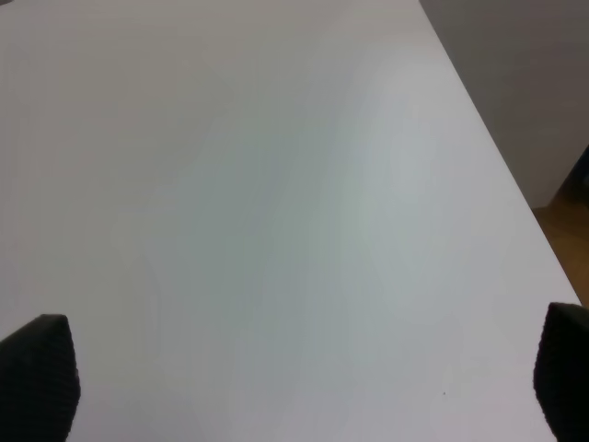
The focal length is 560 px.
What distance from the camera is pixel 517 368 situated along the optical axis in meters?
0.313

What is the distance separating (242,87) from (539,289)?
275mm

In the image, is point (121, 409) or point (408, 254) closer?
point (121, 409)

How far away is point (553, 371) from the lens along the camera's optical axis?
0.117 meters

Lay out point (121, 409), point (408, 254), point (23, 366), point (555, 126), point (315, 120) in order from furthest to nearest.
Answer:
point (555, 126) > point (315, 120) > point (408, 254) > point (121, 409) > point (23, 366)

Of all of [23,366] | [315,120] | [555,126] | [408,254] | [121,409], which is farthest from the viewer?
[555,126]

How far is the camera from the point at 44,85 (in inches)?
17.91

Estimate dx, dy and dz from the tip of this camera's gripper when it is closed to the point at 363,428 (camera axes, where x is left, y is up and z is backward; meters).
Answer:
(-0.031, -0.076, -0.168)

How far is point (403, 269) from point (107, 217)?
7.68 inches

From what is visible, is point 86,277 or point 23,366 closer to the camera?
point 23,366

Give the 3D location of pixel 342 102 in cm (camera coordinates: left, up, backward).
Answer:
(-3.8, 9.8, -46.2)

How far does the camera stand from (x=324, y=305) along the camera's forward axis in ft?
1.099

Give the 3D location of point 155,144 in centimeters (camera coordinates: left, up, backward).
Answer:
(10.4, 5.8, -41.7)

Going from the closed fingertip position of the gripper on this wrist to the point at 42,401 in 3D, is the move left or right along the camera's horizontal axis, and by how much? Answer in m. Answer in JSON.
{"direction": "left", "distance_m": 0.049}

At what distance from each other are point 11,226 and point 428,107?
0.323 metres

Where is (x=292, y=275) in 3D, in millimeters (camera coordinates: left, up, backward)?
(3, -34, -348)

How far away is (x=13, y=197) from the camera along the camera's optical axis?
37.5 cm

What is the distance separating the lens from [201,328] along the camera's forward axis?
32.1 cm

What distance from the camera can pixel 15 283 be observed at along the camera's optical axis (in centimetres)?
33.3

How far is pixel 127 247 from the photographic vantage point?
1.165ft

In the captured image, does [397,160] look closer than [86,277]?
No

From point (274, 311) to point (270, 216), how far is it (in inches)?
2.90

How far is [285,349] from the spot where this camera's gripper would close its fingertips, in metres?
0.200

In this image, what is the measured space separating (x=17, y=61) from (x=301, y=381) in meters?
0.365

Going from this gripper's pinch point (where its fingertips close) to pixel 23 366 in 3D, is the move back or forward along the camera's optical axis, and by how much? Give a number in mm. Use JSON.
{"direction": "back", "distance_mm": 24}

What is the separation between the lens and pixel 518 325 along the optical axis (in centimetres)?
33.1

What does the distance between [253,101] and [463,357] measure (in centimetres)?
25.8
